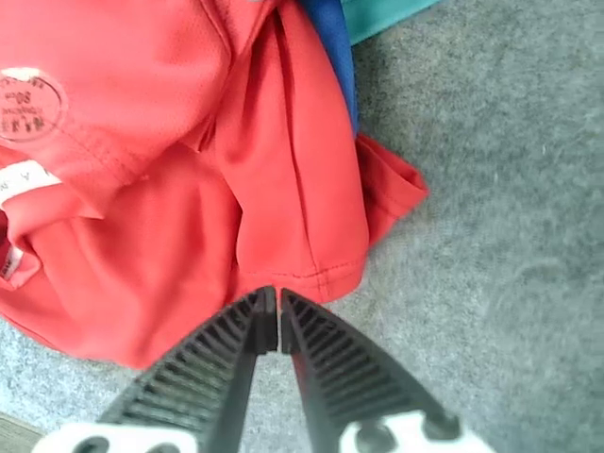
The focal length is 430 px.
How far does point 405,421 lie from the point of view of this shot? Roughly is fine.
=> 8 cm
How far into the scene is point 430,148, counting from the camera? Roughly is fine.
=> 22 cm
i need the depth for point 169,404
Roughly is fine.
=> 8 cm
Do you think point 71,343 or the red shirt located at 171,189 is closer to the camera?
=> the red shirt located at 171,189
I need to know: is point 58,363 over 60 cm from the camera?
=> no
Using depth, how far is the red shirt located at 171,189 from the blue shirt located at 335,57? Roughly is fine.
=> 9 cm
